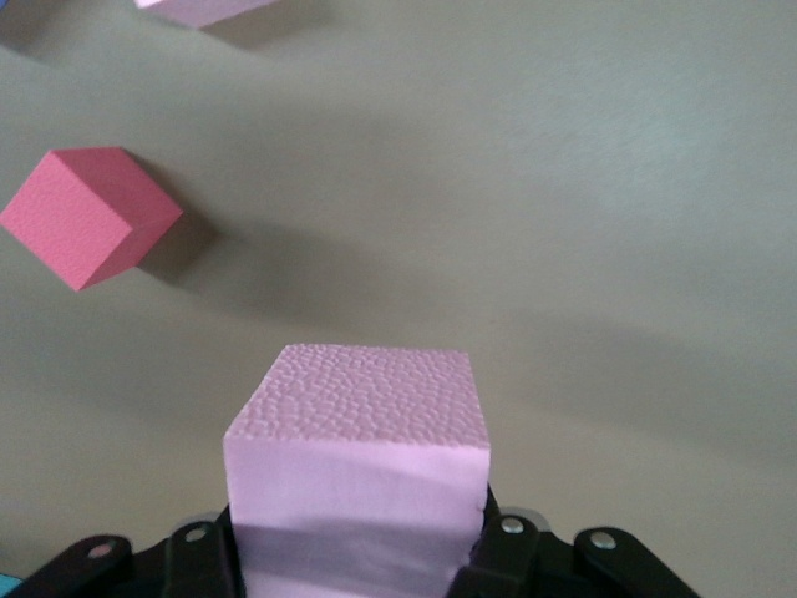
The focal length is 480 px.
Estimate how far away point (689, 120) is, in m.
0.282
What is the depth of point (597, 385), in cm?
34.5
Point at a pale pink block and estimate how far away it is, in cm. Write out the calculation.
Position in the image: (358, 447)
Opposite edges: (227, 471), (488, 471)
Apparent size = 488 - 227 = 261 px
Actual size: about 5.8 cm
Depth = focal length * actual size / apparent size = 480 * 5.8 / 261 = 10.7 cm
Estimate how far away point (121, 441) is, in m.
0.404
